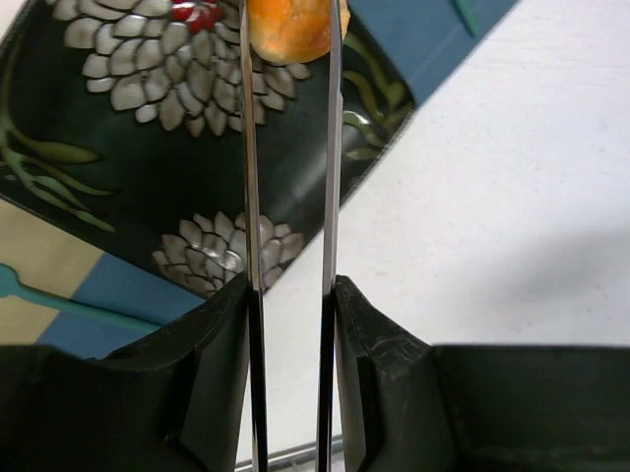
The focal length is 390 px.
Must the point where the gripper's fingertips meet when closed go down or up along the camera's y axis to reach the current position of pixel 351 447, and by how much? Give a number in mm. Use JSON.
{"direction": "down", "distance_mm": 31}

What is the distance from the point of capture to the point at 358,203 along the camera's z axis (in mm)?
299

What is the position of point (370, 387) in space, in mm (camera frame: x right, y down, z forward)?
(10, 23, 60)

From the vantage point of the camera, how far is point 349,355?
0.288 feet

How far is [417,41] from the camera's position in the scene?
0.837 ft

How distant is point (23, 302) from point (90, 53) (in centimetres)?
16.3

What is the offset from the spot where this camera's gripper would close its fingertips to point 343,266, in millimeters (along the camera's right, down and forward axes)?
(35, 6, 174)

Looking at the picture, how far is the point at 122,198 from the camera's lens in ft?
0.747

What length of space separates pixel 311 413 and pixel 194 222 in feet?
0.827

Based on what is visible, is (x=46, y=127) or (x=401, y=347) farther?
(x=46, y=127)

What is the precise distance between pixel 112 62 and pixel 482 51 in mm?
244

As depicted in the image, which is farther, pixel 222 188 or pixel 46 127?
pixel 222 188

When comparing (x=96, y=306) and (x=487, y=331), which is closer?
(x=96, y=306)

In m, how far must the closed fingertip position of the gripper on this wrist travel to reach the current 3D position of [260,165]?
0.123

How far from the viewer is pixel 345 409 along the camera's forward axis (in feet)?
0.339

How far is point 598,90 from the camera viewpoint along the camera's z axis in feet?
1.071

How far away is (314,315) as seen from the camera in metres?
0.337

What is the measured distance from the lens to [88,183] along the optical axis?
21.7 cm

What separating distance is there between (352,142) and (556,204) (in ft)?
0.806

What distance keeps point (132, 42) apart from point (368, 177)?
0.574 feet

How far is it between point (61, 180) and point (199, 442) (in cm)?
18.8

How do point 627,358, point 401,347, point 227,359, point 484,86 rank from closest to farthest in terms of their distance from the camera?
point 627,358
point 401,347
point 227,359
point 484,86

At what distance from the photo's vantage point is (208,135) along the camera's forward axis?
23.2 cm

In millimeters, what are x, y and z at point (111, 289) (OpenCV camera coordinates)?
(-135, 34, 264)

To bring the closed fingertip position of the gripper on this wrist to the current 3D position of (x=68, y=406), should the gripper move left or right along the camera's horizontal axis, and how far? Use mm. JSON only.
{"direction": "left", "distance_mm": 21}

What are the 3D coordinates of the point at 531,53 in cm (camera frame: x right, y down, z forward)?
(16.9, -14.1, 28.9)

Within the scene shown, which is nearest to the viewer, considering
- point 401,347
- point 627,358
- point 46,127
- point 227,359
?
point 627,358
